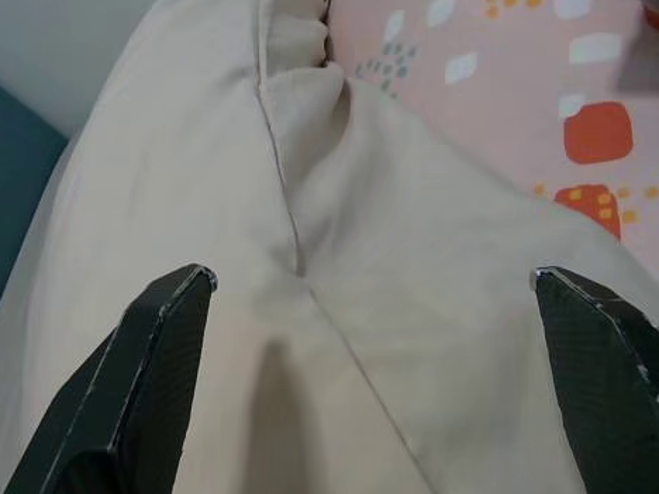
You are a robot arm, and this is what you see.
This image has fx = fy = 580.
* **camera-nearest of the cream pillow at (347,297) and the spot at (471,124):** the cream pillow at (347,297)
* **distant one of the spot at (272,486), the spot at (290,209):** the spot at (290,209)
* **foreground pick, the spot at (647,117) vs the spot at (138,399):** the spot at (138,399)
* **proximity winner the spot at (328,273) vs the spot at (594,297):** the spot at (594,297)
